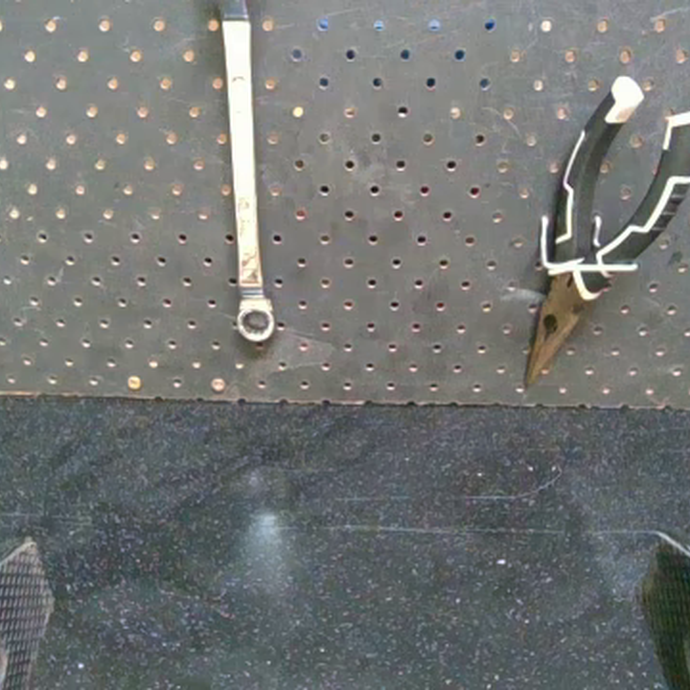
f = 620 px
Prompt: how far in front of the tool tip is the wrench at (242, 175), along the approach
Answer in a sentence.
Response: Looking down the gripper's axis, the fingertips are behind the wrench at (242, 175) by 24.6 centimetres.

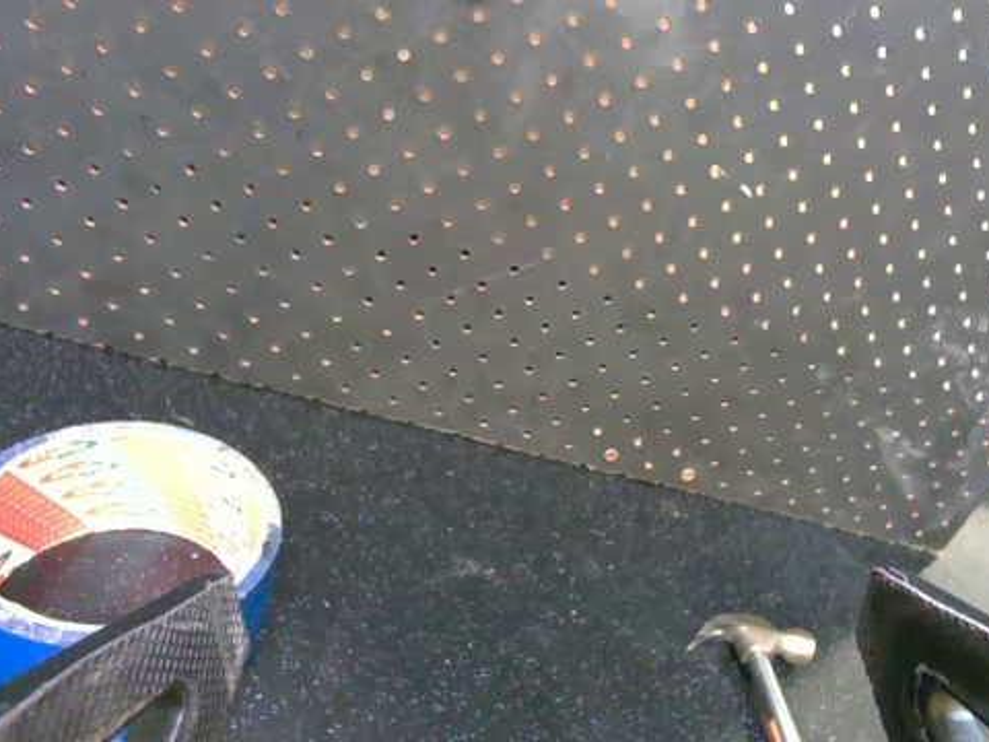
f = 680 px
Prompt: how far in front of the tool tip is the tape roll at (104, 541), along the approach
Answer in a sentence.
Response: Looking down the gripper's axis, the fingertips are behind the tape roll at (104, 541) by 11.4 centimetres.

